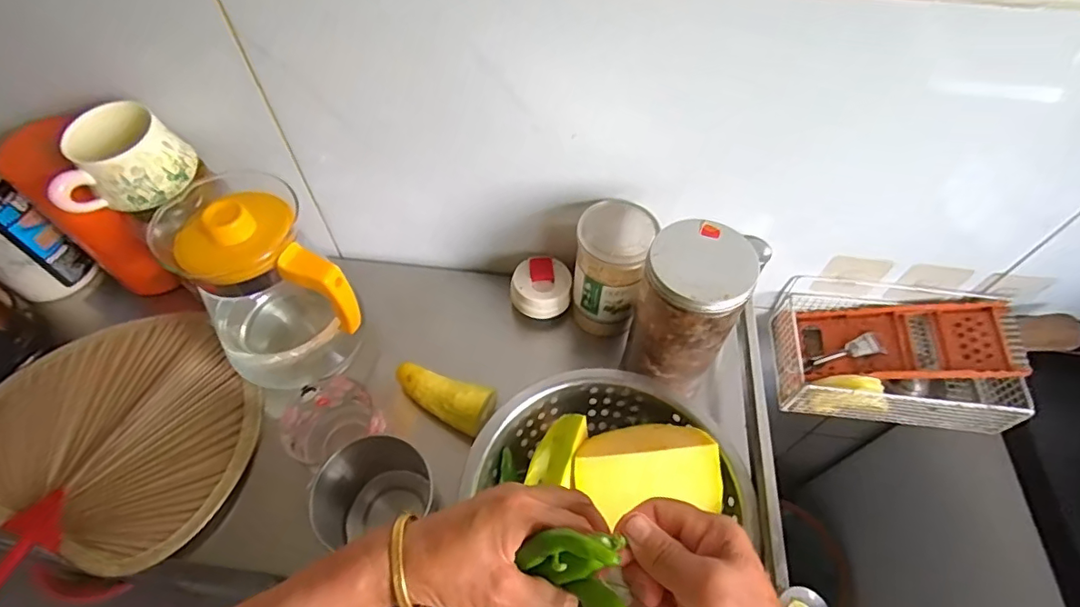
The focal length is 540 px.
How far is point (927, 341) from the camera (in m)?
0.645
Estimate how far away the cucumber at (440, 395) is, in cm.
58.1
